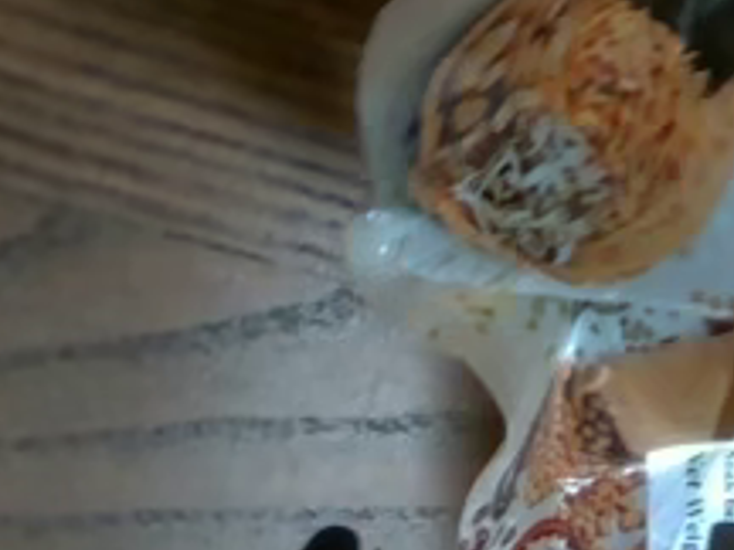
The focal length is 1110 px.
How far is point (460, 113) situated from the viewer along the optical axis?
8.9cm

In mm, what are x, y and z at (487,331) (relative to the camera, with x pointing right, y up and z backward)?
(11, -5, -100)

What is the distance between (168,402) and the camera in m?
0.137

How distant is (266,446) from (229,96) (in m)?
0.045

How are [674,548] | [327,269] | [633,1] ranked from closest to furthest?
[633,1] → [674,548] → [327,269]

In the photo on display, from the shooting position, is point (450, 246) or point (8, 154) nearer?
point (450, 246)

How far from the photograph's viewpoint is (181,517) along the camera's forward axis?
0.145 meters

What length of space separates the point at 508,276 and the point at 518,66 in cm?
1.9

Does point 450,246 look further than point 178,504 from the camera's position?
No

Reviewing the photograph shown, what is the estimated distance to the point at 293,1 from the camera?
11.3 centimetres

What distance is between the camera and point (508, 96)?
87 mm

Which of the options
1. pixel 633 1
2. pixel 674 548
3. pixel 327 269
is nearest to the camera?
pixel 633 1

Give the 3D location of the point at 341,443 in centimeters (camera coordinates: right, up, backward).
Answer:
(-0.3, -2.0, -13.9)

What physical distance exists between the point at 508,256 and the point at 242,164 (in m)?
0.039

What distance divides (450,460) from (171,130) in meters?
0.053

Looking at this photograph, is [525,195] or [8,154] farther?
[8,154]

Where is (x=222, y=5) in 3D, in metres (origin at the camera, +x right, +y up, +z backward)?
(-0.014, 0.028, -0.114)

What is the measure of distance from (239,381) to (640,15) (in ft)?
0.234

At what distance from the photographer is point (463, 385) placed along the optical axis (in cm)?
13.5

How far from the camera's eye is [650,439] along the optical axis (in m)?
0.103

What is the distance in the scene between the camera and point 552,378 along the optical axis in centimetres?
10.2

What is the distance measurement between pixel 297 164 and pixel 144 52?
0.020 meters

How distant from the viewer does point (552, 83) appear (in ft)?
0.282
